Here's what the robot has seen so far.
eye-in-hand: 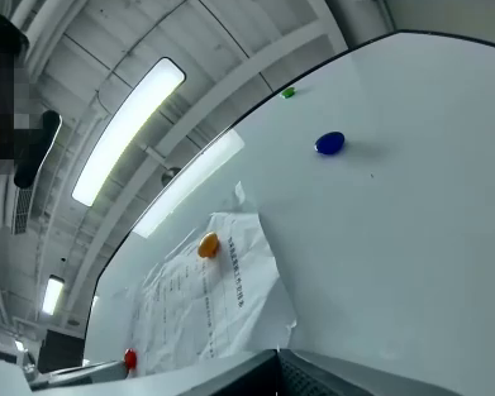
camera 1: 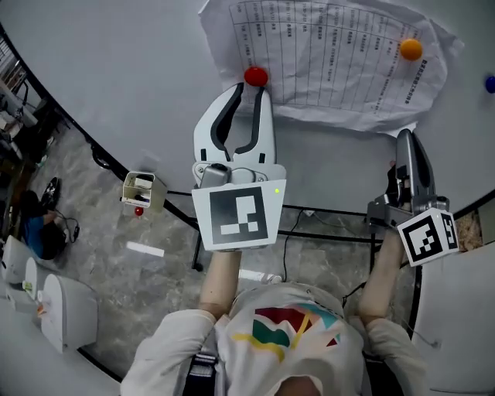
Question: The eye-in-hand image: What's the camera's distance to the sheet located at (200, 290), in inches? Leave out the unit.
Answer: 6.6

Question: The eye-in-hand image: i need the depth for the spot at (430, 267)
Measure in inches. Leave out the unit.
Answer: 2.6

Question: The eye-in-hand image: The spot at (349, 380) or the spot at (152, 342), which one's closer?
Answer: spot at (349, 380)

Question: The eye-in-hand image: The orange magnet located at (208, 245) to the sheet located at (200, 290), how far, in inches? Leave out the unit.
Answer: 1.7

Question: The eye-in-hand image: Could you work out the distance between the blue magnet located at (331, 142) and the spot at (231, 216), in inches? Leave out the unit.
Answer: 4.9

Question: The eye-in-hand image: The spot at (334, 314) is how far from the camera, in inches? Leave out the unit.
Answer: 3.3

